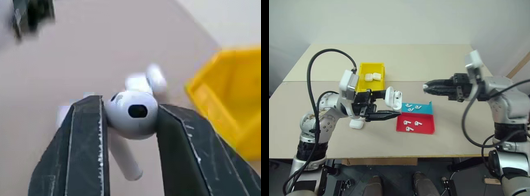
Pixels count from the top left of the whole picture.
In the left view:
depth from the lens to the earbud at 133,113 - 97 millimetres
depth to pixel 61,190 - 59 millimetres
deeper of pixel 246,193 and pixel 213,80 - Pixel 213,80
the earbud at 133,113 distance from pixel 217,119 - 282 millimetres
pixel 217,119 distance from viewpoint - 364 millimetres
